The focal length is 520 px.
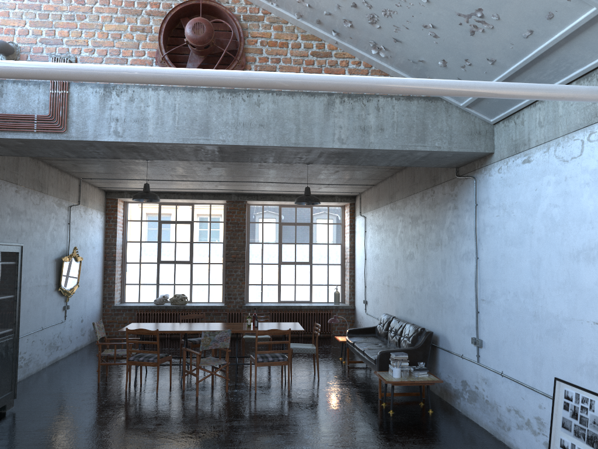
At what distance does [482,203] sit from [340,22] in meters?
2.87

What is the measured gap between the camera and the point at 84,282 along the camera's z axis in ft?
40.1

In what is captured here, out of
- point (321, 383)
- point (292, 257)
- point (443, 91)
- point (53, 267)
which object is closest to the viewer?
point (443, 91)

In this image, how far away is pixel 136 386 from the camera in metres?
8.47

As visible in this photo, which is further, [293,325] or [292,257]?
[292,257]

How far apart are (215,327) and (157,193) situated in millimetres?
6096

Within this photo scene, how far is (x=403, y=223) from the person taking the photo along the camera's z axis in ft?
32.8

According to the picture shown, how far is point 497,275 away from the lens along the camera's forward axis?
20.4ft

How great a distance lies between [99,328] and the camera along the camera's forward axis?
29.7ft

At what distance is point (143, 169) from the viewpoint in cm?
1050

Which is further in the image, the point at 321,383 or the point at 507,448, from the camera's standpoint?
the point at 321,383

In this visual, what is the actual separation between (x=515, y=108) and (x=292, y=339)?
927 centimetres

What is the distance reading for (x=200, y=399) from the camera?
7.74 m

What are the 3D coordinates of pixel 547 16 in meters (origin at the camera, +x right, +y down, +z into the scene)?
(2.01, -1.68, 4.19)

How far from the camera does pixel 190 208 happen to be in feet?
49.1

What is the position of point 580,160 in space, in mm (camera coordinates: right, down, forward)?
(2552, -579, 4690)

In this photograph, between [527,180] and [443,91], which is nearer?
[443,91]

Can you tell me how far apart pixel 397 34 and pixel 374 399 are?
5.21 meters

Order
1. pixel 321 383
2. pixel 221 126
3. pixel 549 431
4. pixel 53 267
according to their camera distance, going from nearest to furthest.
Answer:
pixel 549 431 → pixel 221 126 → pixel 321 383 → pixel 53 267

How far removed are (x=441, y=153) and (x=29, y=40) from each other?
5.05m

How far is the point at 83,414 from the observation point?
6.94 m

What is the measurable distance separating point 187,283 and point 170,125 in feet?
31.0

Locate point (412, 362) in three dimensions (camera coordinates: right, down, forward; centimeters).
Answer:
(172, 209, 788)
